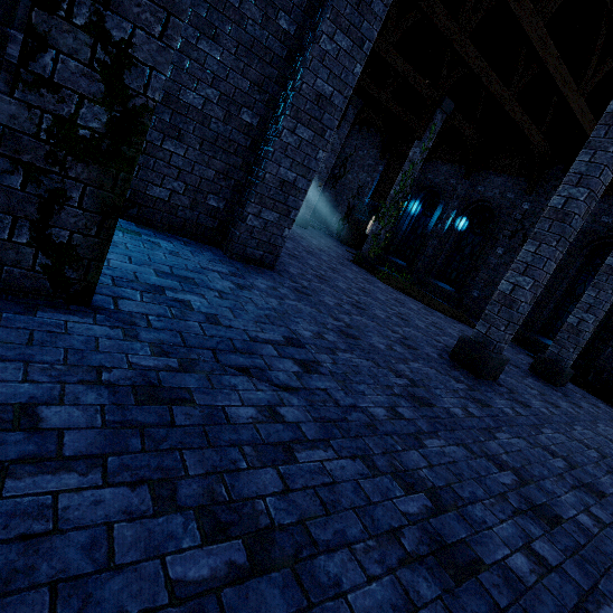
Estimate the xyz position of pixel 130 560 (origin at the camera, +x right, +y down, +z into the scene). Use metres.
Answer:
(-0.69, 1.00, 1.50)

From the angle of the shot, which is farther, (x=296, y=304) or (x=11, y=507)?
(x=296, y=304)

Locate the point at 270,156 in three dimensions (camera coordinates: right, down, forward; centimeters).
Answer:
(-60, -255, 596)

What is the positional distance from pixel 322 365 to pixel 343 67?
16.6ft

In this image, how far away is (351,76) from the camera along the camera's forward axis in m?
5.96

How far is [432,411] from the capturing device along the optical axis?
162 inches

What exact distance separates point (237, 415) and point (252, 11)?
5.94 metres

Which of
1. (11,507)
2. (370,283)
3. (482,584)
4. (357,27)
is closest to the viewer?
(11,507)

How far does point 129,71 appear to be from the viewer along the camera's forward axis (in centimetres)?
242

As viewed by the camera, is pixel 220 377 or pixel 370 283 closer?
pixel 220 377

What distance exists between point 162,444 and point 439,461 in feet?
7.65

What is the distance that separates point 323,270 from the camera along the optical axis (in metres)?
9.74

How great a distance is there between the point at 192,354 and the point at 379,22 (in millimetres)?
6243

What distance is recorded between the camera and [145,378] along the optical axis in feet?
8.32

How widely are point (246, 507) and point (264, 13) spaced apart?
6.58 metres

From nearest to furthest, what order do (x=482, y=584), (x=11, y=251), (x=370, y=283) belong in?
(x=482, y=584) → (x=11, y=251) → (x=370, y=283)

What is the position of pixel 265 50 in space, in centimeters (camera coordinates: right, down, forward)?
(-65, -415, 562)

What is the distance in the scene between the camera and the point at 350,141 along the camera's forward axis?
903 inches

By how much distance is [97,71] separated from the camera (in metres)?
2.35

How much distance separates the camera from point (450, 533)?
2.41 meters

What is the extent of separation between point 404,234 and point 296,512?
1789cm

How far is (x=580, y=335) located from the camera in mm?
8490

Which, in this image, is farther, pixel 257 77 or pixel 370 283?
pixel 370 283
